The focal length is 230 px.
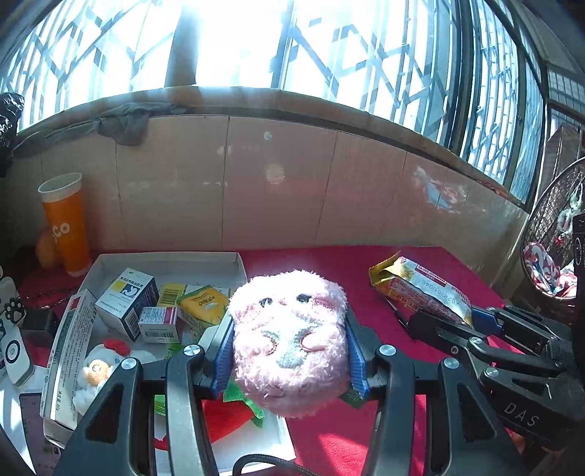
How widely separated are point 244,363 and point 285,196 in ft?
1.183

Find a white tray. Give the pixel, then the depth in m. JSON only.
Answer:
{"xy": [168, 260], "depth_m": 0.325}

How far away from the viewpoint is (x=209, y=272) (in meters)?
0.352

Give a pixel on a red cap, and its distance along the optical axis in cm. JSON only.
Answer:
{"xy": [116, 347], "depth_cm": 17.0}

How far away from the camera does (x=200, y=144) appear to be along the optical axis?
31.7cm

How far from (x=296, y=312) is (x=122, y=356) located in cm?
20.8

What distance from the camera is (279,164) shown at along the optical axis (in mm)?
377

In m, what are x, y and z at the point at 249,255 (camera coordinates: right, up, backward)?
(-0.077, -0.013, -0.429)

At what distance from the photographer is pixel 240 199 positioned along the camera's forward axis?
38.9cm

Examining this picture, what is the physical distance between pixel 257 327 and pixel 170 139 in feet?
1.116

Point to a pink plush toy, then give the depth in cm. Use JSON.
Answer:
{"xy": [290, 341], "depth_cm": 8.4}

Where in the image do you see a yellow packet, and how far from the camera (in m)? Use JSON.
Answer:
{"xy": [204, 304], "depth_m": 0.220}

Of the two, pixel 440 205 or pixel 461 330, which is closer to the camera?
pixel 461 330

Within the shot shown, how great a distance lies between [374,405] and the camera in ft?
0.670

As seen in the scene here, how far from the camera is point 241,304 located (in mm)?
102

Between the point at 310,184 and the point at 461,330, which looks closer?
the point at 461,330

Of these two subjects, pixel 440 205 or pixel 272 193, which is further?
pixel 440 205

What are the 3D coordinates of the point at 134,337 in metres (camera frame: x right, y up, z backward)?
(-0.193, -0.111, -0.217)

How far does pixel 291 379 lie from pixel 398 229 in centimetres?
56.9

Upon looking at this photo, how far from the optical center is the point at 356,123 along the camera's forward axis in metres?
0.414

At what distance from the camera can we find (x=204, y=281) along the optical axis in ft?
1.115
